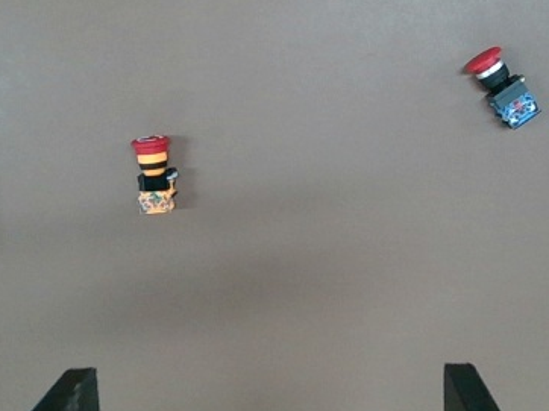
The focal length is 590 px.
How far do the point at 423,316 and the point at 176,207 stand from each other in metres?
0.290

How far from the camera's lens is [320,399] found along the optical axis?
26.15 inches

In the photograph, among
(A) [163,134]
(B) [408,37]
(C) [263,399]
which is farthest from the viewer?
(C) [263,399]

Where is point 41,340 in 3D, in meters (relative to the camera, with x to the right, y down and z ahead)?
(-0.260, 0.150, 0.684)

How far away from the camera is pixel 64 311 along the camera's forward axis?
674mm

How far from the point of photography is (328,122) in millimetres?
600

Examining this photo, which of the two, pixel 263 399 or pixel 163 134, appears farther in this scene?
pixel 263 399

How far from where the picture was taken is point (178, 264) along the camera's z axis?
0.648 metres

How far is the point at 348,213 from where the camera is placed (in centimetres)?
61.7

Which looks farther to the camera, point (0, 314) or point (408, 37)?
point (0, 314)

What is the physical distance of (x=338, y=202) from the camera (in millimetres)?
616

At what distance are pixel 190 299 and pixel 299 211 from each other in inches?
6.12

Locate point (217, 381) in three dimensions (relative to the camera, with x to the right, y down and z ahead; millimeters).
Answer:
(-62, 195, 672)

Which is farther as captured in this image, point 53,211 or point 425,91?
point 53,211

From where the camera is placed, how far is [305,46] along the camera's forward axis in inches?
23.09

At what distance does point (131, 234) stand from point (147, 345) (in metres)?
0.127

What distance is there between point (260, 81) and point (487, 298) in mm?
332

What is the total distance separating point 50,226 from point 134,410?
0.747 ft

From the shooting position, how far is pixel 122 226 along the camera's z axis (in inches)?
25.45

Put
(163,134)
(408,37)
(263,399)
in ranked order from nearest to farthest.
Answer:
1. (408,37)
2. (163,134)
3. (263,399)

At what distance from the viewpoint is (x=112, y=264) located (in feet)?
2.153

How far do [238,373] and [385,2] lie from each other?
428mm

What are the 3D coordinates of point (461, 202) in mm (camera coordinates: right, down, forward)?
(195, -3, 603)
